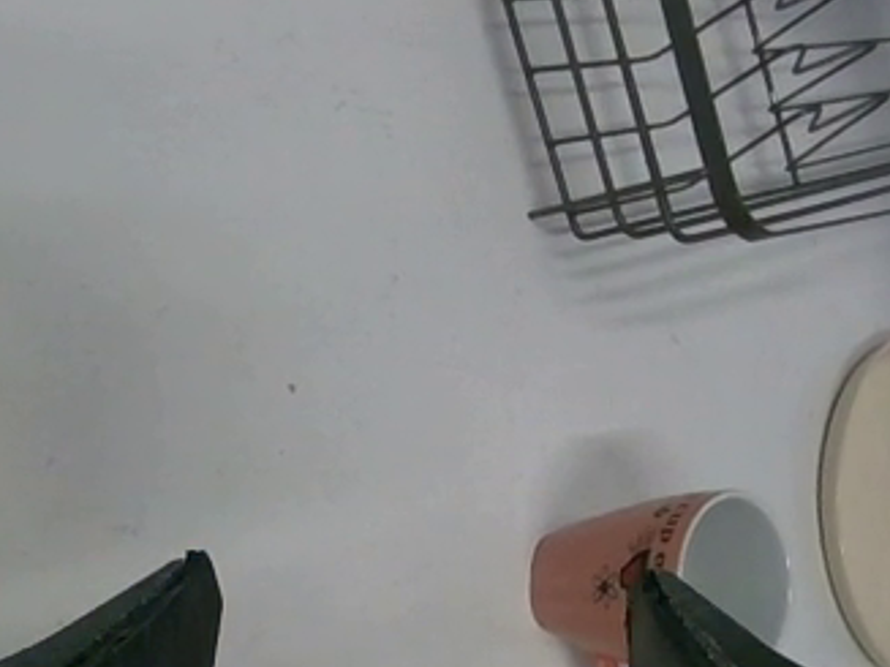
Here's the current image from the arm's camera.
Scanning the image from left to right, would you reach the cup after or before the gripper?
after
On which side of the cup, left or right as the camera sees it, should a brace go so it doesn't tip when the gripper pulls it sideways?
left
